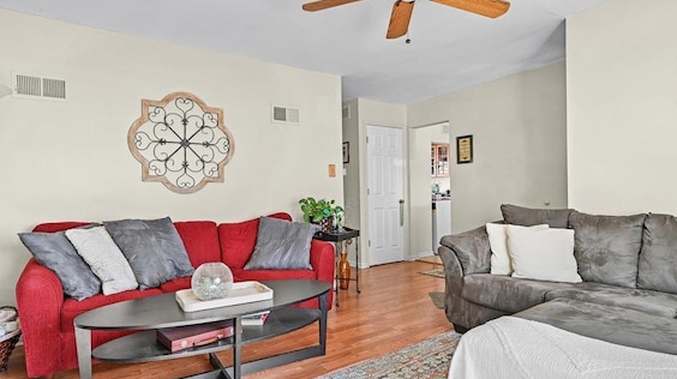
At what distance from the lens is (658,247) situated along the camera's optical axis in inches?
96.6

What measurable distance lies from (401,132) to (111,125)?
3935 mm

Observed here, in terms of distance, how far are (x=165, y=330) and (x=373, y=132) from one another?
4186 mm

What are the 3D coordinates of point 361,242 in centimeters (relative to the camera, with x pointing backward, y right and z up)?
(-555, 32, -73)

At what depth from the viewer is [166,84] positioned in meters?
3.59

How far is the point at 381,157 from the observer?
5812 millimetres

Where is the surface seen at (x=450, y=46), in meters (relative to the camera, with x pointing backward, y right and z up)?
(-3.78, 1.04, 1.33)

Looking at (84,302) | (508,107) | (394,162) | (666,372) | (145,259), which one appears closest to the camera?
(666,372)

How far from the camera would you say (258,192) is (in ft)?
13.4

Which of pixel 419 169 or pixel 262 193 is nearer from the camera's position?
pixel 262 193

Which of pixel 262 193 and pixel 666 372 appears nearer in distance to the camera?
pixel 666 372

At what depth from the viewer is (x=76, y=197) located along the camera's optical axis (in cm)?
316

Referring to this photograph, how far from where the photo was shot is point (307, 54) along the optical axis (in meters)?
3.93

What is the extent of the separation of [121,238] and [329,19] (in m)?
2.23

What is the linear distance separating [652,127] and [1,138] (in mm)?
4615

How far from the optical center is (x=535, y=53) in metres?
4.01

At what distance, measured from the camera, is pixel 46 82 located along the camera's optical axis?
307 centimetres

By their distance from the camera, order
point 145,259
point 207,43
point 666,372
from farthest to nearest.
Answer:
point 207,43 > point 145,259 > point 666,372

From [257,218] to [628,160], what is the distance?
120 inches

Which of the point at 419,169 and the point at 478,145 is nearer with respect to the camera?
the point at 478,145

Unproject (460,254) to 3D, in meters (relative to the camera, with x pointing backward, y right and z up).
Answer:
(-2.97, 0.89, -0.48)

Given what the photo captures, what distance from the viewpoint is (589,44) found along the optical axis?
10.4 ft

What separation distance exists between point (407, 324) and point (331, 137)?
90.5 inches
